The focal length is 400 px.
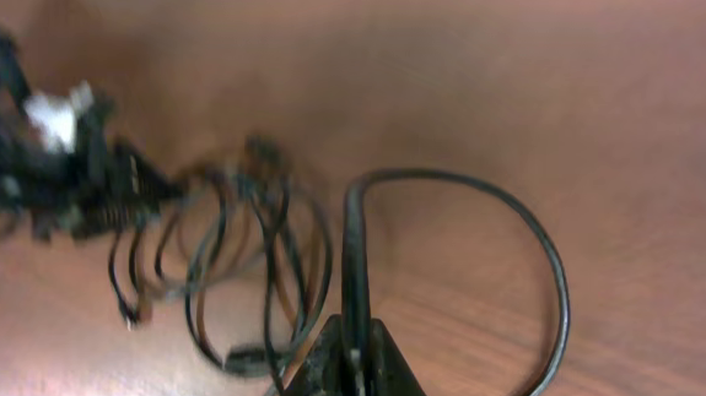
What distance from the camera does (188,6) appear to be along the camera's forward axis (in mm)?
599

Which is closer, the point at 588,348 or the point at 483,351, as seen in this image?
the point at 588,348

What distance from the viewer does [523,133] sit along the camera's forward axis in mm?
306

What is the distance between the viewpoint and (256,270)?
364 millimetres

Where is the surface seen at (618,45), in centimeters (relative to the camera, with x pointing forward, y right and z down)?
(30.0, 20.4, -11.7)

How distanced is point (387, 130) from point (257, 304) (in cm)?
19.3

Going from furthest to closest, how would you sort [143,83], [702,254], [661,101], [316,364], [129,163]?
[143,83]
[129,163]
[661,101]
[702,254]
[316,364]

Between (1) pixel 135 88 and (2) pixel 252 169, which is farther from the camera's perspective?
(1) pixel 135 88

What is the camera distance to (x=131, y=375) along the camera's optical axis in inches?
14.95

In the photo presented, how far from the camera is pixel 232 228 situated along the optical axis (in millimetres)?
395

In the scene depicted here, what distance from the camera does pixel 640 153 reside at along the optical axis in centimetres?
26.6

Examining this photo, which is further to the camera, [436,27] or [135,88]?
[135,88]

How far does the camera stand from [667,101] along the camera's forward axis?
0.271m

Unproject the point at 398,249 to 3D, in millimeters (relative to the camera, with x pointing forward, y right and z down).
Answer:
(314, 36, 41)

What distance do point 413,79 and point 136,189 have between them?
273mm

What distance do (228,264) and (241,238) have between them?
1.05 inches

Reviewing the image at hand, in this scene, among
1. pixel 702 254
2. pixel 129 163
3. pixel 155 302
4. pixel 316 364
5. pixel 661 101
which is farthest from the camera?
pixel 155 302

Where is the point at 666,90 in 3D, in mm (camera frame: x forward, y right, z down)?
(274, 220, -76)

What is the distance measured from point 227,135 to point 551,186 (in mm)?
335

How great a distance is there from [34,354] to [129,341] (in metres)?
0.148

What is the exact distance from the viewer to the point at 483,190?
0.990ft

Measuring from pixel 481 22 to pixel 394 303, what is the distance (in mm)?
263

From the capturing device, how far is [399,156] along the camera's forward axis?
345 mm
